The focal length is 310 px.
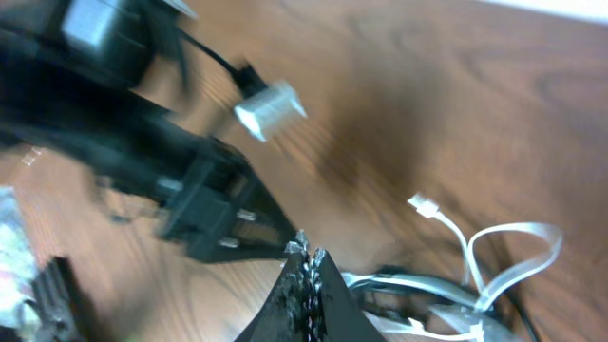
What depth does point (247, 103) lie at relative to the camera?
210 mm

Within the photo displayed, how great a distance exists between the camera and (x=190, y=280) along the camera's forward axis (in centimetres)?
43.0

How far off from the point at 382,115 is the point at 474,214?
167 mm

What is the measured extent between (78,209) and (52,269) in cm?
11.6

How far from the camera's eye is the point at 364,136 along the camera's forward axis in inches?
16.19

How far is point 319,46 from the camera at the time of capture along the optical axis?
1.674 ft

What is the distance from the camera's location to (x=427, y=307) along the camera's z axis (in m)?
0.308

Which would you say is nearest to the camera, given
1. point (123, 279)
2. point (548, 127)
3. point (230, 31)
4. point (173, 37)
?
point (173, 37)

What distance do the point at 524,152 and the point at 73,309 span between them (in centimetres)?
65.1

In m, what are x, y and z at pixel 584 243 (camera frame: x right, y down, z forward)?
(0.259, 0.068, 0.279)

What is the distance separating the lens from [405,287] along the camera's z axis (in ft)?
1.057

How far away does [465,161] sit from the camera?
348 millimetres

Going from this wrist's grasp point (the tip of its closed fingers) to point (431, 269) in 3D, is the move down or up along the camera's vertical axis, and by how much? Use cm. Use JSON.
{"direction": "down", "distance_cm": 6.9}

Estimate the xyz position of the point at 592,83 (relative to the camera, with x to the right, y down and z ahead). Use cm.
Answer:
(31.2, -9.3, 32.8)

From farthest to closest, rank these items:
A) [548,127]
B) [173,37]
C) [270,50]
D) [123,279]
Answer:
[270,50] > [123,279] > [548,127] > [173,37]

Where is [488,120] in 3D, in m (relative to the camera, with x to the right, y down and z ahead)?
(0.218, -0.057, 0.356)

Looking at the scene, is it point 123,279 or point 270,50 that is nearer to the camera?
point 123,279

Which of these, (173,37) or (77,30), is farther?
(173,37)

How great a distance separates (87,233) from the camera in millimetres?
556

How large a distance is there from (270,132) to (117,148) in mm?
302

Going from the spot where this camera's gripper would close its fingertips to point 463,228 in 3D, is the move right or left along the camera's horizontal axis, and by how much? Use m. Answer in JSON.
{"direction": "right", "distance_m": 0.171}

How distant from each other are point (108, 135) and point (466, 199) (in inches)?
13.17

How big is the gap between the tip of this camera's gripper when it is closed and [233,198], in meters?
0.109

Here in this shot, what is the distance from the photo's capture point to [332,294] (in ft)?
0.220

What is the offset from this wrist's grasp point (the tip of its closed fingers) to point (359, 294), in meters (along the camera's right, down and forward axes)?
(0.064, 0.103, 0.242)

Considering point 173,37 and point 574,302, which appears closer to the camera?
point 173,37

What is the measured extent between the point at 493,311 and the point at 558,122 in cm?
21.0
